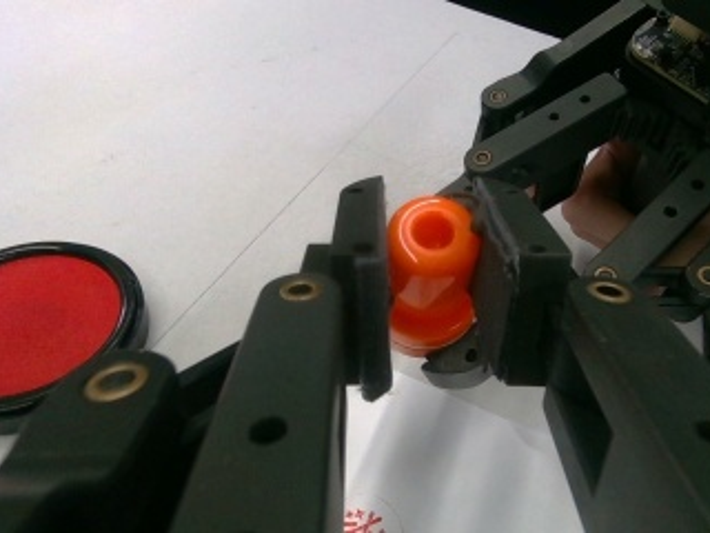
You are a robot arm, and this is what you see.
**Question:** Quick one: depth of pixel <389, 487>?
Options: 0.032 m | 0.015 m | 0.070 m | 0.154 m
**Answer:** 0.154 m

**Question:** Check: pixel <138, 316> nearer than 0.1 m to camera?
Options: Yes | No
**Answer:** No

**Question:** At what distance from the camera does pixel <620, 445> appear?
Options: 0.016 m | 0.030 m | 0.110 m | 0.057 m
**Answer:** 0.057 m

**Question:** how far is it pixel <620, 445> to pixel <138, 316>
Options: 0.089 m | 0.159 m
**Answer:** 0.159 m

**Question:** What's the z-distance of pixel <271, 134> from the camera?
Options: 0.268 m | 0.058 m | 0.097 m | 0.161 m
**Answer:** 0.268 m

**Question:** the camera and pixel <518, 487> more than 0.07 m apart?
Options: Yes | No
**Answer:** Yes

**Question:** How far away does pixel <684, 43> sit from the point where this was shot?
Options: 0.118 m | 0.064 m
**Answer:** 0.118 m

